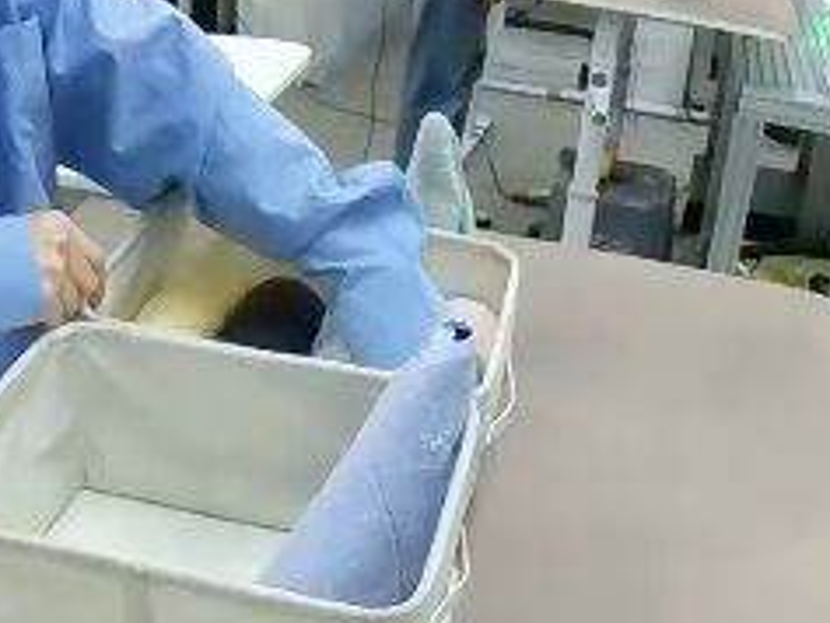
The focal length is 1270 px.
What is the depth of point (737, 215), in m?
2.727
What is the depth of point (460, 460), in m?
0.709
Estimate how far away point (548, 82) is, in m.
4.216
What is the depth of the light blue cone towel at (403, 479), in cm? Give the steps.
Actual size ~ 6.1 cm
Edge pixels: (352, 445), (442, 505)
Size in the image = sqrt((442 - 352)**2 + (505 - 445)**2) = 108 px
Distance from the camera = focal length * actual size / size in the image = 1270 * 6.1 / 108 = 71.7 cm
